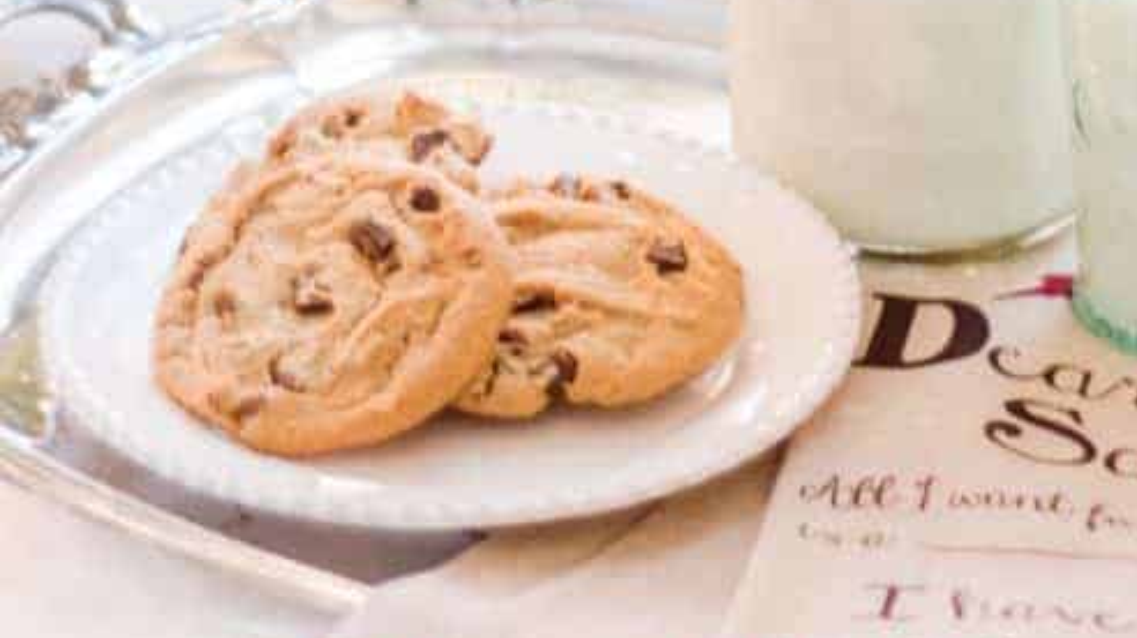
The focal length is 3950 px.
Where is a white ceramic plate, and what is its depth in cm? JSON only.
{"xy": [461, 447], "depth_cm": 86.3}
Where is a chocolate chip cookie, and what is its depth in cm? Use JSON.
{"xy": [329, 299], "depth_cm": 86.7}
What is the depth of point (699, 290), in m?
0.88
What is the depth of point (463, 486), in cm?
84.8
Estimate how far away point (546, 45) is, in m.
1.10
